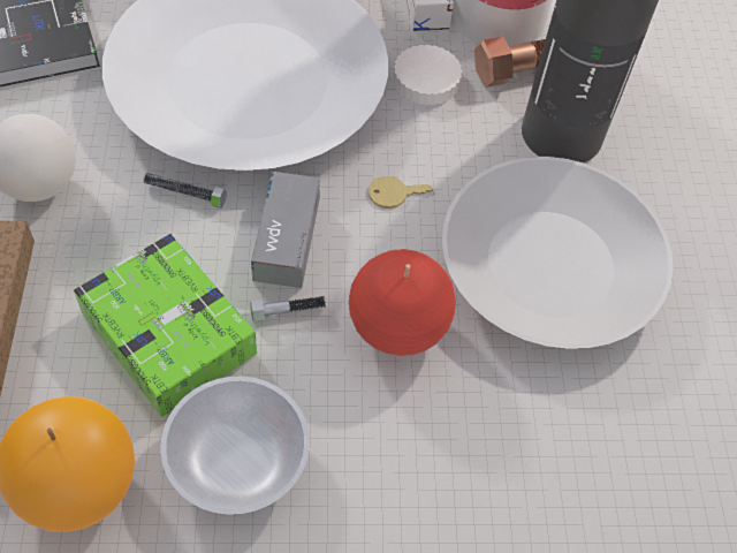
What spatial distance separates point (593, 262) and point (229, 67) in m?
0.301

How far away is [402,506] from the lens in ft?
1.833

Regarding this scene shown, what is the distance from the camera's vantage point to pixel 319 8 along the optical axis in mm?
753

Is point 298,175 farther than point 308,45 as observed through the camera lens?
No

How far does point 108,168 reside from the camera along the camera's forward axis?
26.65 inches

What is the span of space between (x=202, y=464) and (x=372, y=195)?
22.1 centimetres

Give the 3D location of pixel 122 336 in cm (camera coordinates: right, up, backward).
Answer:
(-14.3, -3.5, -57.5)

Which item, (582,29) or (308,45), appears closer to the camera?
(582,29)

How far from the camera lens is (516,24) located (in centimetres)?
74.1

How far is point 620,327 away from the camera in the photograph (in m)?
0.608

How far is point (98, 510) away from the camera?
50.9cm

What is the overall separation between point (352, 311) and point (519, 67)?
258 mm

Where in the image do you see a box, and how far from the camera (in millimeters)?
(166, 323), 582 millimeters

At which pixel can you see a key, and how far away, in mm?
[393,191], 676 mm

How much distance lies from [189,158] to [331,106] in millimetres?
115

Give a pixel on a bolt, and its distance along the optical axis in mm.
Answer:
(188, 189), 660 mm

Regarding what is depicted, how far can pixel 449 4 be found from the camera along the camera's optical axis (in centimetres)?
74.7

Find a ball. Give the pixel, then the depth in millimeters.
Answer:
[35,158], 617 millimeters

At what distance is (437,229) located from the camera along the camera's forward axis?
2.181 feet

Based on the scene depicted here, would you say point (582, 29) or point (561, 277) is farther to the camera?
point (561, 277)

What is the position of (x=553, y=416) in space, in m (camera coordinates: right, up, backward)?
(0.111, -0.084, -0.594)
